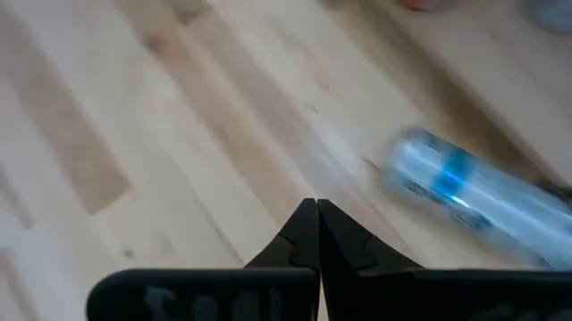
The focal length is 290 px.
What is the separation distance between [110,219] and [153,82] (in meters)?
0.142

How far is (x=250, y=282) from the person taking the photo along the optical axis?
3.4 cm

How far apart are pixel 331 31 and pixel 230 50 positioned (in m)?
0.108

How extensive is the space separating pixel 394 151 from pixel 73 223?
0.311m

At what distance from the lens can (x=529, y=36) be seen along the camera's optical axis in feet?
0.807

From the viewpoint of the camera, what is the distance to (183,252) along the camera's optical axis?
0.261 metres

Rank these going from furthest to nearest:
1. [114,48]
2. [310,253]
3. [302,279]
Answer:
1. [114,48]
2. [310,253]
3. [302,279]

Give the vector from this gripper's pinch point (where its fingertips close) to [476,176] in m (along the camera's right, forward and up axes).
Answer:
(0.131, 0.107, 0.008)

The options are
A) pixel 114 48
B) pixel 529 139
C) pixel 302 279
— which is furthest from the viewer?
pixel 114 48

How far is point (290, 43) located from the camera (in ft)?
0.992

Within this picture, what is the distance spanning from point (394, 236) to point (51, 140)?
346mm

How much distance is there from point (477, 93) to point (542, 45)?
71 millimetres

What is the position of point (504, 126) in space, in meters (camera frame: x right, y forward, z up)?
(0.178, 0.238, 0.030)

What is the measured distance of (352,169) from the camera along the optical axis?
27.3 centimetres

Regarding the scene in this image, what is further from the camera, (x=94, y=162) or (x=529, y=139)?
(x=94, y=162)

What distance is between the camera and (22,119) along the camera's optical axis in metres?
0.293

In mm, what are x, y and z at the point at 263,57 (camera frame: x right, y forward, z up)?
(-27, 300, 108)

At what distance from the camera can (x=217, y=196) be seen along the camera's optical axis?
27.1 cm

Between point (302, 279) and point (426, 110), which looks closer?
point (302, 279)

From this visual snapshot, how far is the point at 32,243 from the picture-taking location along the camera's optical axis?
268 millimetres

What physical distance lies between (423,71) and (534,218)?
0.532 feet

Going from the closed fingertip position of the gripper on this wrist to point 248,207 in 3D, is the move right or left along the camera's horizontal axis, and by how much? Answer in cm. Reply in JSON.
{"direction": "left", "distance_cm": 4.9}

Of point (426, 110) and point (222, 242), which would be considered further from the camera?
point (426, 110)

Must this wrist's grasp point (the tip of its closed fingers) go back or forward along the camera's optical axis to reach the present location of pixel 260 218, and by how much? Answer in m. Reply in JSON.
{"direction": "forward", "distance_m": 0.157}

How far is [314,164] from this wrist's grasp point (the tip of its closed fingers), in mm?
167

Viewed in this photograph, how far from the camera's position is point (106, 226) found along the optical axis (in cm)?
26.9

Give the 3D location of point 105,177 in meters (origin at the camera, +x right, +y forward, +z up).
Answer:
(-0.177, 0.278, -0.015)
